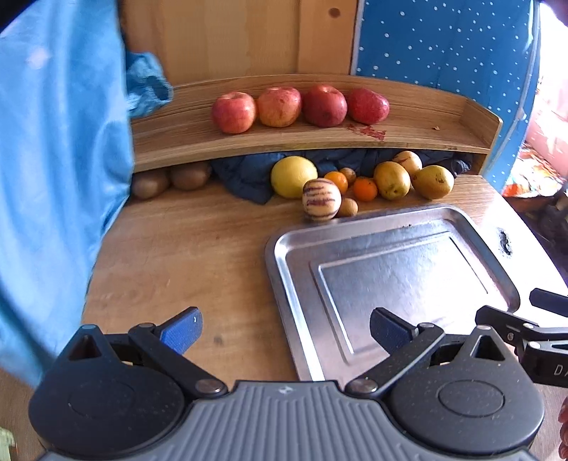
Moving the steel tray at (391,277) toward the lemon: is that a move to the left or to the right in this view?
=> Left
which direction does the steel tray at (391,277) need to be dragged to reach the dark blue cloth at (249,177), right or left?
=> Left
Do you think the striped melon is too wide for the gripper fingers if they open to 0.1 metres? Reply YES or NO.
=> NO
